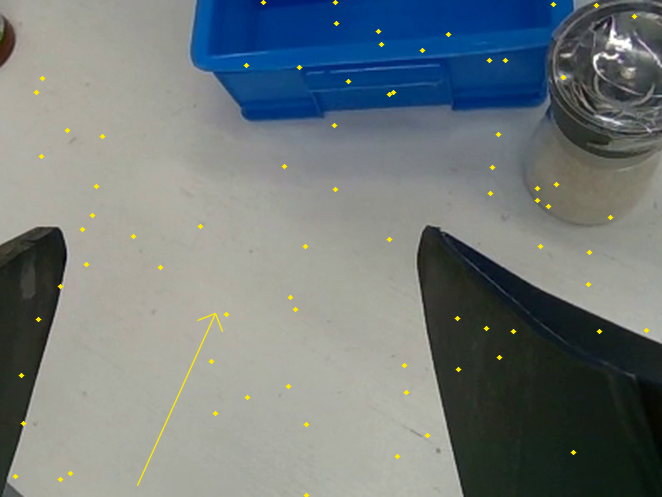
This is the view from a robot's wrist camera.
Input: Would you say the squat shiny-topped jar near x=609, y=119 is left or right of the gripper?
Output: right
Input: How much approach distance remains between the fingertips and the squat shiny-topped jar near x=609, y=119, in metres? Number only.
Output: 0.090
